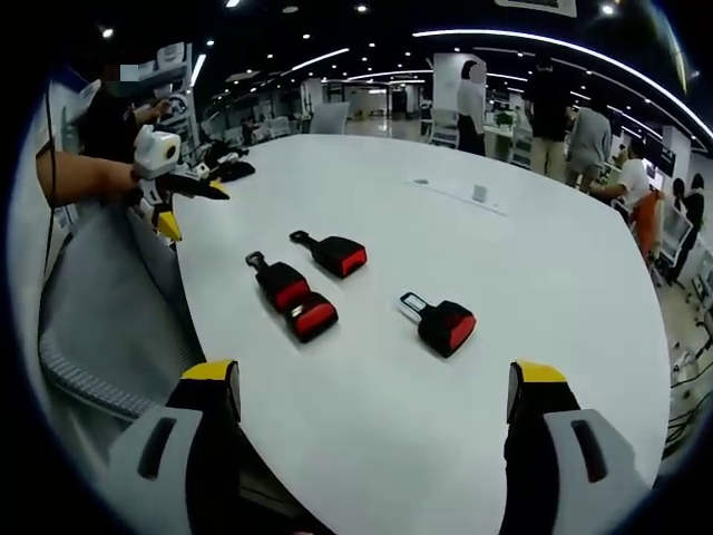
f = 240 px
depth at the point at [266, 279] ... 29.0 cm
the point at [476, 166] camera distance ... 90.9 cm
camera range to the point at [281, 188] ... 67.5 cm
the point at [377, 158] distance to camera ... 94.0 cm
